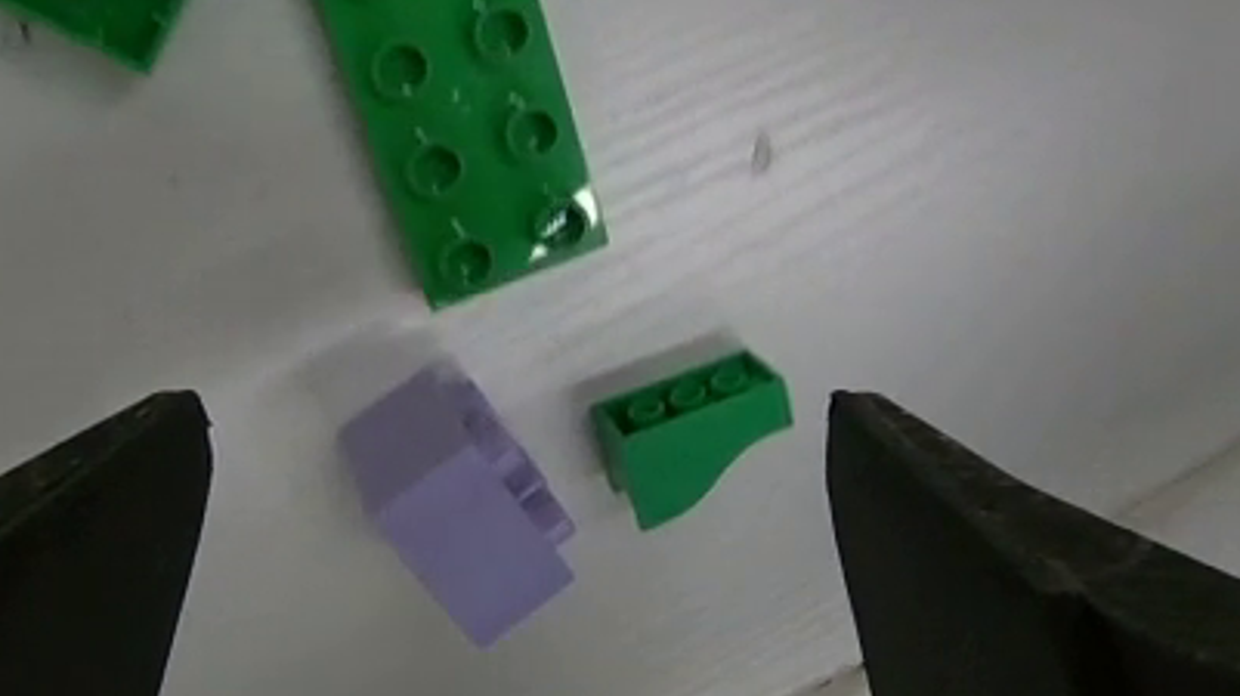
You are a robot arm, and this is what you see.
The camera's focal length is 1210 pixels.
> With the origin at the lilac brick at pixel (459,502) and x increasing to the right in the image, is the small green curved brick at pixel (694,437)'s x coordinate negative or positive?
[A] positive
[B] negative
A
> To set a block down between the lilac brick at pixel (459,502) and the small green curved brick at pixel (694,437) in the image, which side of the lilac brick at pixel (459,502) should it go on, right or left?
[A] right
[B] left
A
